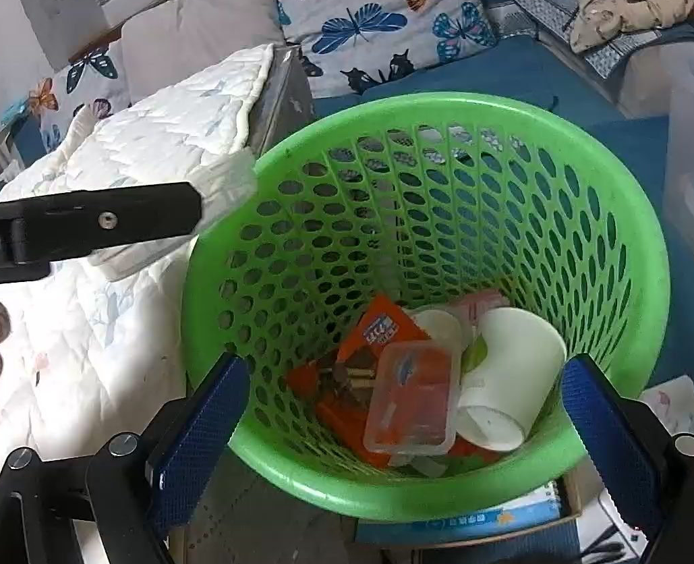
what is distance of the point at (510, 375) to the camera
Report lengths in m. About 0.247 meters.
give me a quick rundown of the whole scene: A green perforated basket sits in the center with a white cup, a clear plastic container and orange packaging in it. Black gripper parts with blue pads show at the edges, and one at the left is by a translucent item. Behind are a white quilted cover, blue fabric and cushions with butterfly and dragonfly prints.
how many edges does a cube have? 12 edges
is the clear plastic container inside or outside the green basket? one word Inside
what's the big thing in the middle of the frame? It's a green plastic basket with perforated sides, seen from above.
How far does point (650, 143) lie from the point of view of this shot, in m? About 0.573 meters.
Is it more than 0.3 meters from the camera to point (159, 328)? No.
